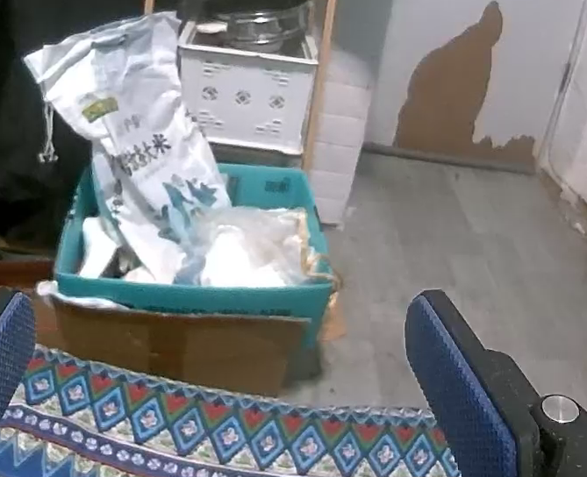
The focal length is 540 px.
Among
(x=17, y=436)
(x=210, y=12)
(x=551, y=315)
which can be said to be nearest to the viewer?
(x=17, y=436)

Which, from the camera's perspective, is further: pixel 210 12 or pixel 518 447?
pixel 210 12

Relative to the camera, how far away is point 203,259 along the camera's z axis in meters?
0.692

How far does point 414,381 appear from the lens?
3.427 ft

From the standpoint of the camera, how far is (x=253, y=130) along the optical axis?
865 millimetres

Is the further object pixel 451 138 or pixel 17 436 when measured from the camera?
pixel 451 138

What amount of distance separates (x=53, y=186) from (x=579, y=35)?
1.695 m

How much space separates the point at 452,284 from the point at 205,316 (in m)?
0.823

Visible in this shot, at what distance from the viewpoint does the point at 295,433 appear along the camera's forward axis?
46.9 centimetres

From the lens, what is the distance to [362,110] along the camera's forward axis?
4.013 ft

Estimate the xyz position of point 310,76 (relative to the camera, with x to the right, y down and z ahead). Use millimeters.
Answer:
(28, -248, 811)

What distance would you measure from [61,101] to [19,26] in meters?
0.136

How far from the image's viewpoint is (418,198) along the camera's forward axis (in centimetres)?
161.9

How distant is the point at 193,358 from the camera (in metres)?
0.724

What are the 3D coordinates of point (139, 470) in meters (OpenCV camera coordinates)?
(-0.124, 0.203, 0.422)

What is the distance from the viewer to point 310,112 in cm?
85.8

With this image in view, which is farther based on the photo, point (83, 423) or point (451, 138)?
point (451, 138)

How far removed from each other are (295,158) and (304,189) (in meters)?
0.085

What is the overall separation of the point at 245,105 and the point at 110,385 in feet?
1.694

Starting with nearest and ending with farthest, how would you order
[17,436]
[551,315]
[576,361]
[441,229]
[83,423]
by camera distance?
[17,436] < [83,423] < [576,361] < [551,315] < [441,229]

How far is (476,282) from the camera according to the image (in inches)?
52.64

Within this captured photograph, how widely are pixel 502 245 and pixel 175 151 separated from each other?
107.7 cm

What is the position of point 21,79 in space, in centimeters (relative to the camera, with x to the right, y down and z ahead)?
(-37.1, -21.2, 65.1)
